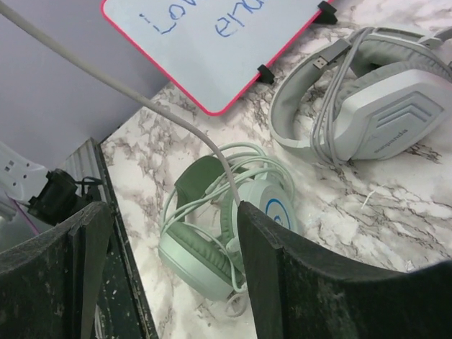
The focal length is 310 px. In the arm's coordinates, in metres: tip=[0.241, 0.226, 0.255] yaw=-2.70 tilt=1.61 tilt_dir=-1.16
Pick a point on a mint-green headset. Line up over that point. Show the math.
Mint-green headset: pixel (205, 261)
Going straight down, the gripper lands at: (313, 332)
Error right in the picture ≈ -0.070 m
Error up in the picture ≈ 0.058 m
Picture right, in the arm's axes = (cos(yaw), sin(yaw)) = (cos(-2.70), sin(-2.70)) = (-0.904, -0.427)
Picture up, in the arm's axes = (-sin(yaw), cos(yaw)) = (0.427, -0.904)
Move = error right × picture right + error up × picture up = -0.070 × (-0.904, -0.427) + 0.058 × (0.427, -0.904) = (0.088, -0.023) m
Target = tip + move = (0.241, 0.226) + (0.088, -0.023) = (0.329, 0.203) m
Distance to move = √(0.088² + (-0.023)²) = 0.091 m
Lined up already (within 0.02 m)? 0.091 ≥ 0.02, so no
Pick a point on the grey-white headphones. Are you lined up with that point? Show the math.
Grey-white headphones: pixel (381, 111)
Going straight down, the gripper lands at: (313, 332)
Error right in the picture ≈ 0.135 m
Error up in the picture ≈ 0.154 m
Picture right, in the arm's axes = (cos(yaw), sin(yaw)) = (cos(-2.70), sin(-2.70)) = (-0.904, -0.427)
Picture up, in the arm's axes = (-sin(yaw), cos(yaw)) = (0.427, -0.904)
Move = error right × picture right + error up × picture up = 0.135 × (-0.904, -0.427) + 0.154 × (0.427, -0.904) = (-0.056, -0.197) m
Target = tip + move = (0.241, 0.226) + (-0.056, -0.197) = (0.185, 0.029) m
Distance to move = √((-0.056)² + (-0.197)²) = 0.205 m
Lined up (within 0.02 m)? 0.205 ≥ 0.02, so no
